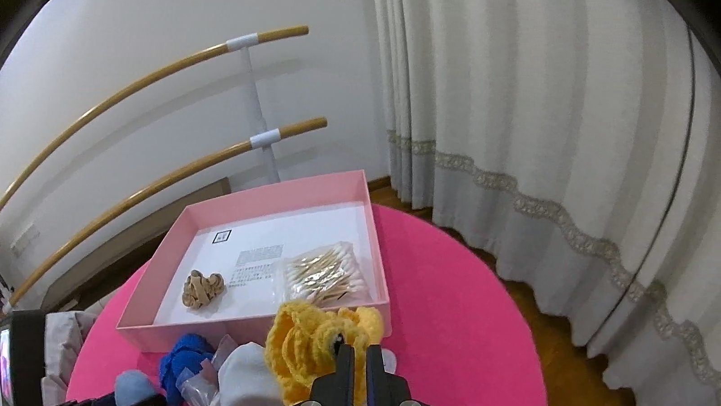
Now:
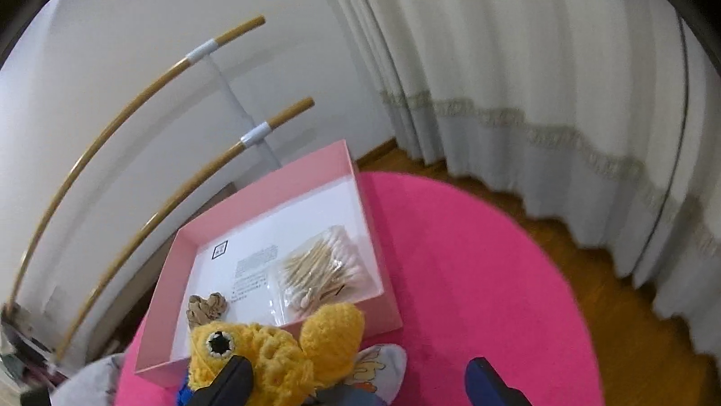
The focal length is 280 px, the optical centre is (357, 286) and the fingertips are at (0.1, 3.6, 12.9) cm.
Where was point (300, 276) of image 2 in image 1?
[308, 277]
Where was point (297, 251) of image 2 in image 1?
[306, 255]
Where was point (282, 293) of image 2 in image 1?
[288, 288]
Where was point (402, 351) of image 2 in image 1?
[393, 357]
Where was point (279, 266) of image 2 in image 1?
[289, 264]
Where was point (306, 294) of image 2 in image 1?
[312, 292]
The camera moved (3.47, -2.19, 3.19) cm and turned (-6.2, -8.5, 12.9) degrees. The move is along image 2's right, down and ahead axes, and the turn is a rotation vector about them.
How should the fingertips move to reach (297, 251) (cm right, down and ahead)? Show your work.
Match in image 1: (306, 255)
Lens distortion: small
Without the rotation = (306, 255) rotated by (6.2, 8.5, -12.9) degrees = (338, 232)
Parallax in x = 338 - 297 = 41 px
Pixels from centre = 338 - 357 = -19 px
Depth = (focal length * move right - pixels from centre * move ahead) / parallax = (280 * 3.47 - (-19) * 3.19) / 41 = (971.6 - (-60.61)) / 41 = 1032.21 / 41 = 25.2 cm
Right of the camera = (x - centre x) * depth / focal length = (297 - 357) * 25.2 / 280 = -5.4 cm
Down from the camera = (y - centre y) * depth / focal length = (251 - 286) * 25.2 / 280 = -3.1 cm
From the fingertips = (right, down, depth) - fingertips = (-5.4, -3.1, 25.2) - (0.1, 3.6, 12.9) = (-5.5, -6.7, 12.3) cm
Would the fingertips close on that exact spot? no
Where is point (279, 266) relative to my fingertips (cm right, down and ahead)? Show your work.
Match in image 1: (289, 264)
Lens distortion: small
Without the rotation = (289, 264) rotated by (6.2, 8.5, -12.9) degrees = (324, 245)
Parallax in x = 324 - 279 = 45 px
Pixels from centre = 324 - 357 = -33 px
Depth = (focal length * move right - pixels from centre * move ahead) / parallax = (280 * 3.47 - (-33) * 3.19) / 45 = (971.6 - (-105.27)) / 45 = 1076.87 / 45 = 23.9 cm
Right of the camera ~ -6.9 cm
Down from the camera ~ -1.7 cm
From the fingertips = (right, down, depth) - fingertips = (-6.9, -1.7, 23.9) - (0.1, 3.6, 12.9) = (-7.0, -5.3, 11.0) cm
Would the fingertips close on that exact spot? no
